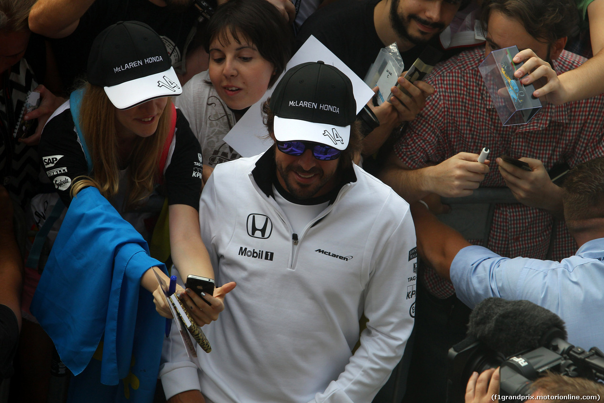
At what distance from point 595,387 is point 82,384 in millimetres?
2469

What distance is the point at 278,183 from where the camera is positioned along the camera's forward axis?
516 centimetres

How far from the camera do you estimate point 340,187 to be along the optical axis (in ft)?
16.4

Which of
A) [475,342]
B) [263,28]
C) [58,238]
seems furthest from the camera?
[263,28]

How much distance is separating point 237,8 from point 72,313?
2102 millimetres

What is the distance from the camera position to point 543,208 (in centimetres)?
602

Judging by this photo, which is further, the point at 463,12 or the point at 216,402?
the point at 463,12

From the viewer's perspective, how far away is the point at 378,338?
5086mm

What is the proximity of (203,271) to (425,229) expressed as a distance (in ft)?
6.16

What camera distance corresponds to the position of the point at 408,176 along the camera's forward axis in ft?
20.1

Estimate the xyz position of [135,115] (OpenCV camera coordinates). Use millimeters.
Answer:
(-731, -376, 4754)

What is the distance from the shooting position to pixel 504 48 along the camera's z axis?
5.70 meters

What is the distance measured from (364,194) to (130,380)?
136 cm

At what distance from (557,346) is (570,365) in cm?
19

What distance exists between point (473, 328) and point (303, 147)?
117 centimetres

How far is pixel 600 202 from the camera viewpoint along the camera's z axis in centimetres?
519

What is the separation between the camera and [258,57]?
19.5 ft

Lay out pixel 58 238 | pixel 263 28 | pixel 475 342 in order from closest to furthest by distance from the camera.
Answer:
pixel 475 342 < pixel 58 238 < pixel 263 28

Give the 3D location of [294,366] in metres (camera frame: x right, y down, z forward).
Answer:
(-0.04, 0.76, 5.01)

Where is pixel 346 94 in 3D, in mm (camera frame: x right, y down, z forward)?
(200, -483, 4910)

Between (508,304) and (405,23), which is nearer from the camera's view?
(508,304)

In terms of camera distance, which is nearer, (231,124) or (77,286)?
(77,286)

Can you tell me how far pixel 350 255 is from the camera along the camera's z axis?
495cm
